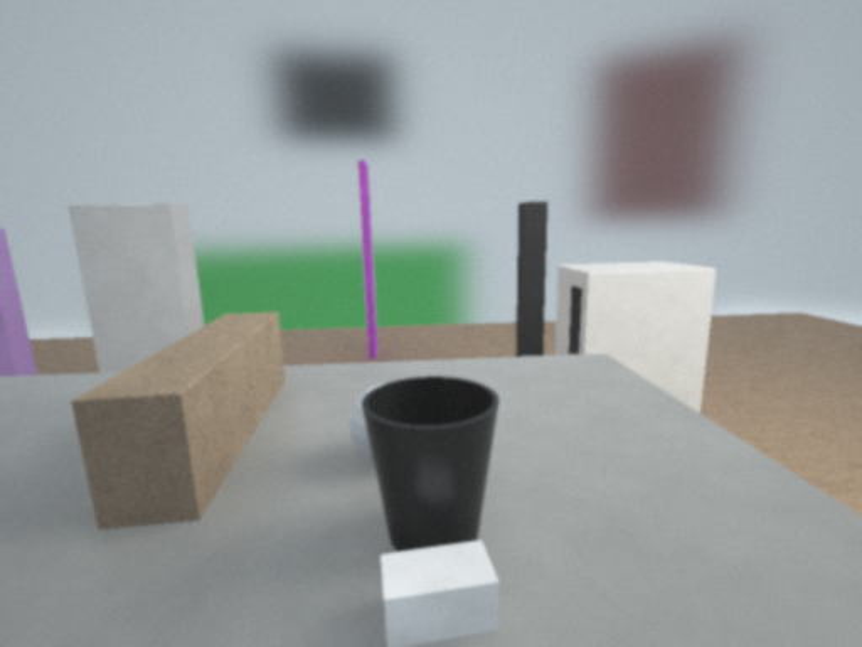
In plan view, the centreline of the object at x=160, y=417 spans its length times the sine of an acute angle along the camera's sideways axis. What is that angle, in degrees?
6
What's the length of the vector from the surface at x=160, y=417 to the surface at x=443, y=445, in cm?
16.5
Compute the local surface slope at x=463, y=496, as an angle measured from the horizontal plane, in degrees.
82
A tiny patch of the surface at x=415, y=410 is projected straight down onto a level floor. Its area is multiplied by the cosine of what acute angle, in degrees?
82
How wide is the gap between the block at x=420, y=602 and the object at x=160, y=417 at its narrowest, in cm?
13.1
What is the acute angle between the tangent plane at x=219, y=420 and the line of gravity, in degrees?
0
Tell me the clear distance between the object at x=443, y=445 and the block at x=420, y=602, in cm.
1.4
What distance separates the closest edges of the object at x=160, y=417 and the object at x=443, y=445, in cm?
10.5
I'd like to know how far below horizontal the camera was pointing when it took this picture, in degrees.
12
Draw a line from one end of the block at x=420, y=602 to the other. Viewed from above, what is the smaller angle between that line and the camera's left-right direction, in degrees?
10
